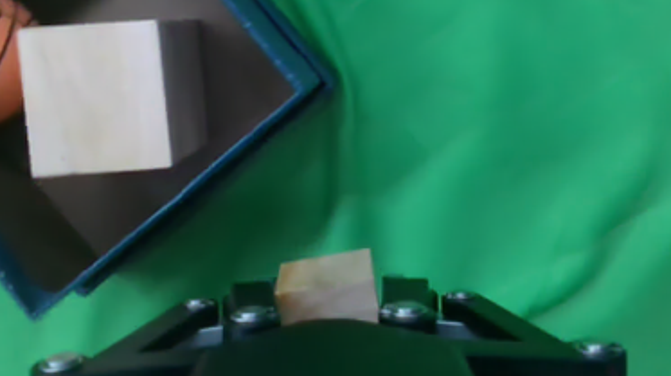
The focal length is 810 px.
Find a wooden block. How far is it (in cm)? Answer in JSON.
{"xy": [112, 74], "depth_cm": 32.8}
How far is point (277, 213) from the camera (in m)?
0.392
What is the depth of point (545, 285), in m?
0.384
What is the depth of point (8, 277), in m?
0.329
